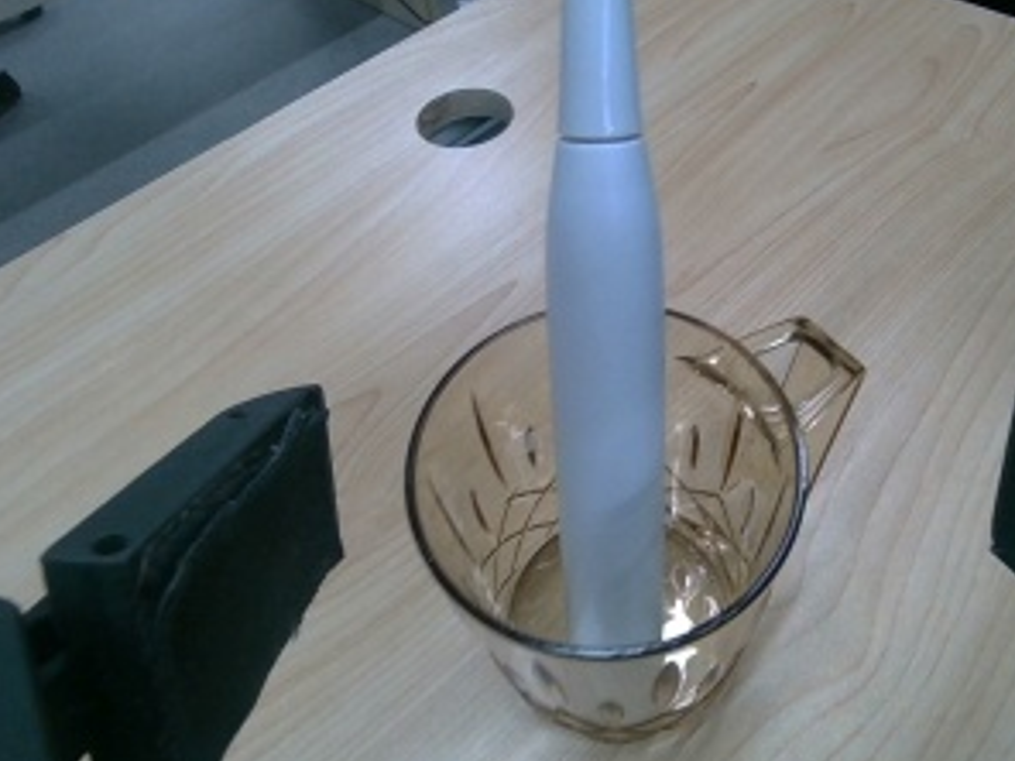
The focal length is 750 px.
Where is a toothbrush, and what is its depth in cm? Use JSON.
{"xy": [605, 245], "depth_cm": 13.7}
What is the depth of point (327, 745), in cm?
20.9
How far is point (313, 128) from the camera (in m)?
0.378
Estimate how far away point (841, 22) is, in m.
0.406
